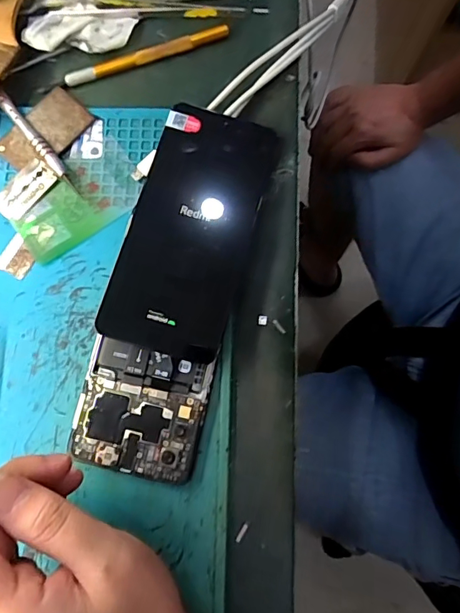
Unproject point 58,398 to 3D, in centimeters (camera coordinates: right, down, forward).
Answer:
(-10.3, 5.5, 29.0)

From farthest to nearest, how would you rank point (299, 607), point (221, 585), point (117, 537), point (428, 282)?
point (299, 607) → point (428, 282) → point (221, 585) → point (117, 537)

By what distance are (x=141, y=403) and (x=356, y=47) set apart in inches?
45.59

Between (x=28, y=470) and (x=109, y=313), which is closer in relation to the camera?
(x=28, y=470)

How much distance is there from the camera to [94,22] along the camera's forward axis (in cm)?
33.1

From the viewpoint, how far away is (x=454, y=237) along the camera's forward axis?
55.5 cm

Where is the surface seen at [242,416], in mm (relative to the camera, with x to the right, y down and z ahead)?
(7, 65, 289)

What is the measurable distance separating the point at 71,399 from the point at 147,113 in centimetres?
19.3

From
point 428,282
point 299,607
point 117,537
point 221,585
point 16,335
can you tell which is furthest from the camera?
point 299,607

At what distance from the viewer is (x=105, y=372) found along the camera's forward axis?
0.937ft

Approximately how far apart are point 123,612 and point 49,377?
139 mm

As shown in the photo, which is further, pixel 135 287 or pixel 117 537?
pixel 135 287

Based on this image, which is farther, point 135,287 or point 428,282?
point 428,282

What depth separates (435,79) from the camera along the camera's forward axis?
52.3cm

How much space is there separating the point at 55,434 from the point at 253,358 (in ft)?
0.410

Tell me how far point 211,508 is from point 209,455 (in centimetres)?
2.9

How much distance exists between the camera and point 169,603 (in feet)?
0.726

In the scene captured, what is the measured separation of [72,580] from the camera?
20.5cm

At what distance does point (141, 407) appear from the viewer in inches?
11.14

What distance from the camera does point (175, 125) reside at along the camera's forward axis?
308mm

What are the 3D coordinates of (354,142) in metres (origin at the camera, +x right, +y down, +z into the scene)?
(0.147, -0.195, 0.574)

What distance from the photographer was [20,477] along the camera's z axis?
21.0 centimetres

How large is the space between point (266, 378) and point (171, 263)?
0.298 feet
